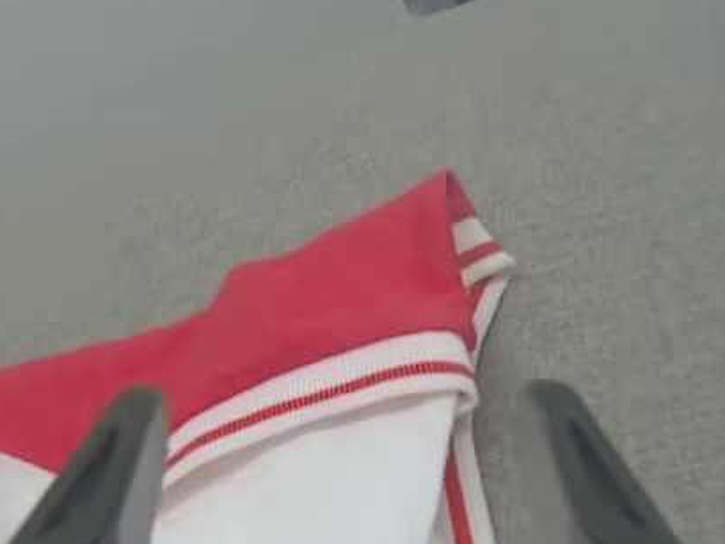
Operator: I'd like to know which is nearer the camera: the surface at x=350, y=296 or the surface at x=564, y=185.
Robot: the surface at x=350, y=296
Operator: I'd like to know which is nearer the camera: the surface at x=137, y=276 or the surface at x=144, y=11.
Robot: the surface at x=137, y=276
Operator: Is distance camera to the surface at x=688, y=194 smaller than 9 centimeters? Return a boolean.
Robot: false
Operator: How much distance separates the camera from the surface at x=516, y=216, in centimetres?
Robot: 24.6 centimeters
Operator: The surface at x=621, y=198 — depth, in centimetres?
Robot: 23.6 centimeters
